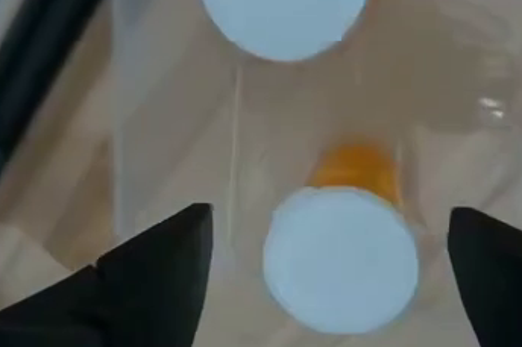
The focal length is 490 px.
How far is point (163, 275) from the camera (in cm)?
7.6
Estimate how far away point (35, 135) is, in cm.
22.4
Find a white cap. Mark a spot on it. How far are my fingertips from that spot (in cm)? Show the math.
Where the fingertips would meet: pixel (342, 233), depth: about 11.0 cm
White cap: pixel (339, 250), depth: about 13.8 cm
Forward = object depth - fingertip depth = 13.8 - 11.0 = 2.8 cm
Right of the fingertips: about 0.2 cm
Down from the fingertips: about 1.0 cm
Distance = sqrt(forward^2 + right^2 + down^2) = sqrt(2.8^2 + 0.2^2 + 1.0^2) = 3.0 cm
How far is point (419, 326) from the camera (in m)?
0.216
